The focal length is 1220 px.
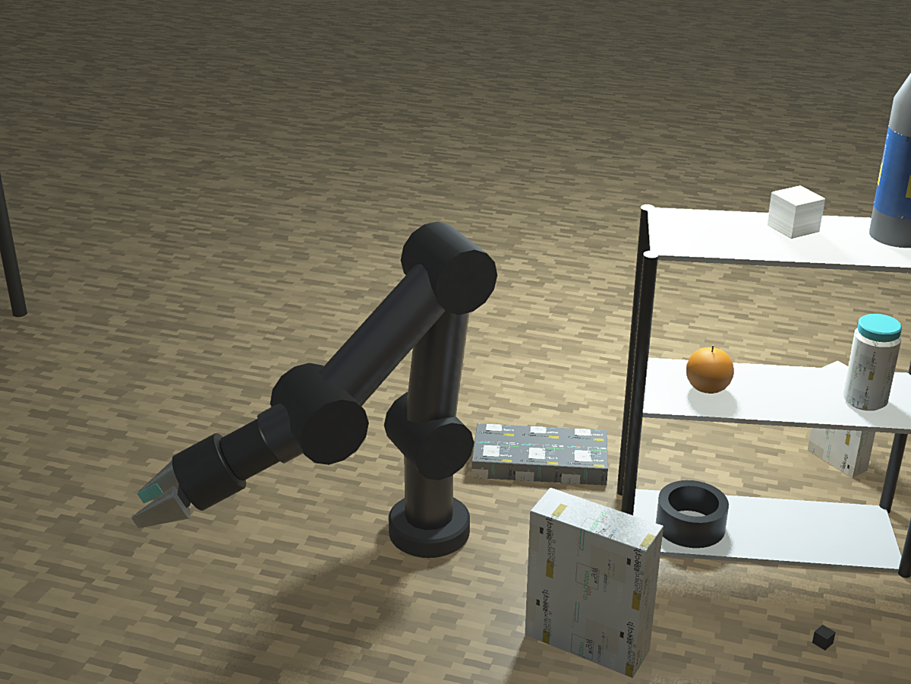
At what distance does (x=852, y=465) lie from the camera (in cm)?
198.4

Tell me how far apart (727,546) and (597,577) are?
352 mm

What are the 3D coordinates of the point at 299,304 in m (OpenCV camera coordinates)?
(-0.319, -0.077, 2.507)

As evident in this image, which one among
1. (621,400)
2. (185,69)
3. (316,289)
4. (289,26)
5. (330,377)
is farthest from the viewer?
(289,26)

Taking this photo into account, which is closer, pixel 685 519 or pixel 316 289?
pixel 685 519

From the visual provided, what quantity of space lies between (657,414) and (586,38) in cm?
274.0

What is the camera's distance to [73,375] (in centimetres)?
226.1

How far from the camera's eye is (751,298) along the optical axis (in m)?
2.538

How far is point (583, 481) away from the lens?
6.475 feet

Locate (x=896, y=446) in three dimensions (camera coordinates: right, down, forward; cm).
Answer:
(66.8, 15.8, 185.2)

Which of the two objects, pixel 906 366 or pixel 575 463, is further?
pixel 906 366

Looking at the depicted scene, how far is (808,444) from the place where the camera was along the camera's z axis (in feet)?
6.811

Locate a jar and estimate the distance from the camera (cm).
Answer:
(872, 362), 166.4 cm

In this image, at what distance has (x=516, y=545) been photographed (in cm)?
184.3

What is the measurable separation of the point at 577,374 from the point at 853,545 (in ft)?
2.047

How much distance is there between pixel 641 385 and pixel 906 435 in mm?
463

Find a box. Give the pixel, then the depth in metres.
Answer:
[592,581], 1.568 metres

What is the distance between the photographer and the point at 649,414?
1703 mm

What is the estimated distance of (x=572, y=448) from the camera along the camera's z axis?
200.4 cm
